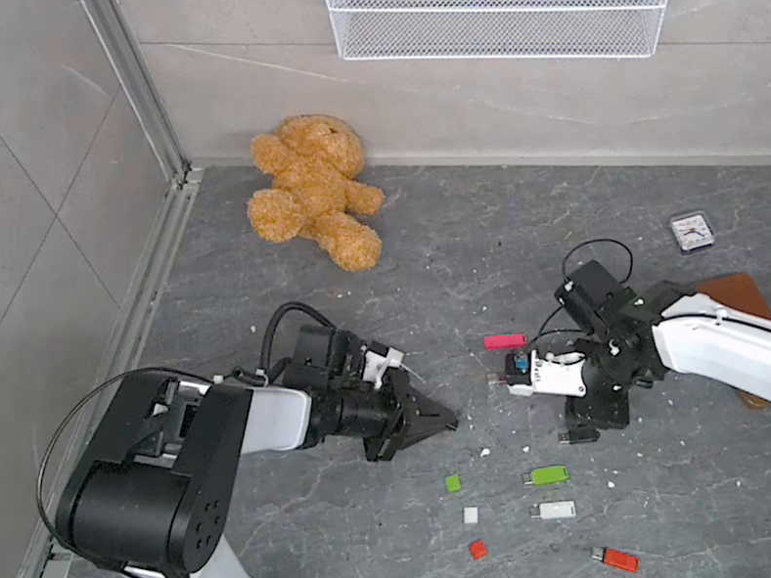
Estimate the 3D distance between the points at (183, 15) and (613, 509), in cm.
90.3
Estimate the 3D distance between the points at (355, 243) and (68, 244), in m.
0.38
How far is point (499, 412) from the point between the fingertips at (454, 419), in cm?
7.1
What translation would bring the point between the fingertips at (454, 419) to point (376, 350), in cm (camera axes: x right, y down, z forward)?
-10.2, -8.2, 2.2
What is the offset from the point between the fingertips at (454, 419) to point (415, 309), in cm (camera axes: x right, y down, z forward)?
-6.4, -12.0, 15.0
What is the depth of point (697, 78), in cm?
113.8
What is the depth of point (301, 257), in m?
1.10
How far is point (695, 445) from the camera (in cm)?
91.8
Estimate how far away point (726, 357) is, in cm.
59.7
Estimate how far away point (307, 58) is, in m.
1.10
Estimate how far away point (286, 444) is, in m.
0.67
